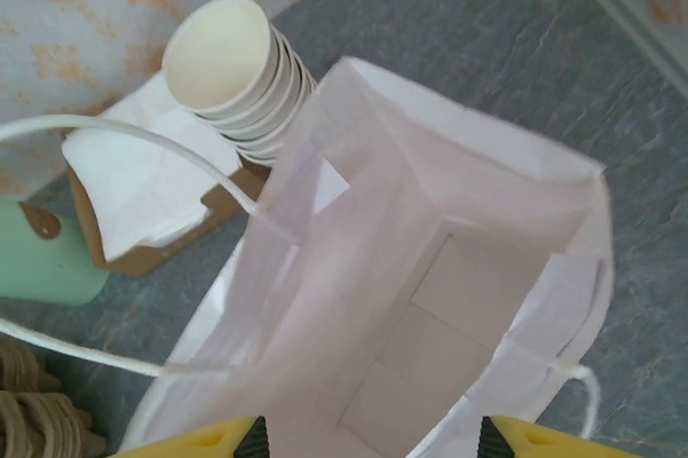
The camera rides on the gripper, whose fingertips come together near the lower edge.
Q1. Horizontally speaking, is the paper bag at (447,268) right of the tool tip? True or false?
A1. true

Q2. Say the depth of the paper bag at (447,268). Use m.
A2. 0.417

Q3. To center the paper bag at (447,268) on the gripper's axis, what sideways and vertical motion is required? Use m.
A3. right by 0.070 and down by 0.111

